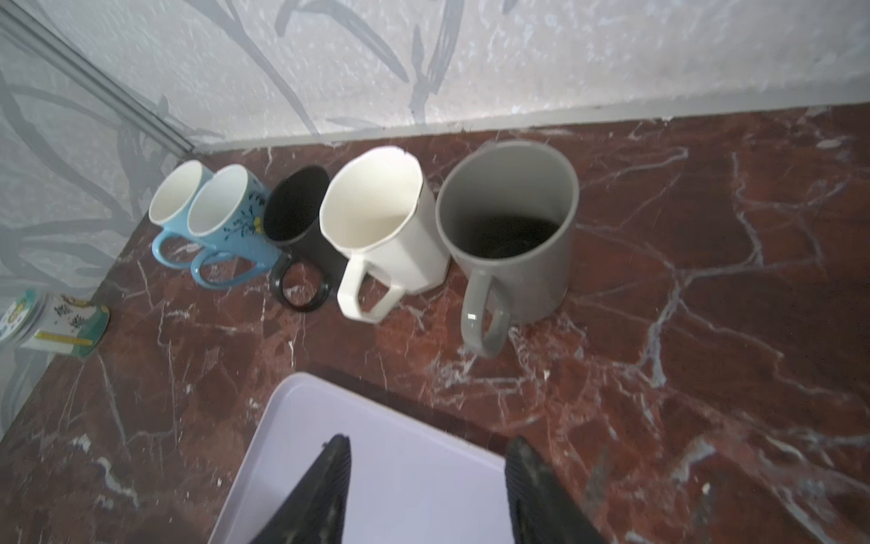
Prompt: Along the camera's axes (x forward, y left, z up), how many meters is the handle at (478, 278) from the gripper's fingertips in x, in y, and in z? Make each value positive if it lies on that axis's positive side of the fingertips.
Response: (0.080, -0.032, 0.048)

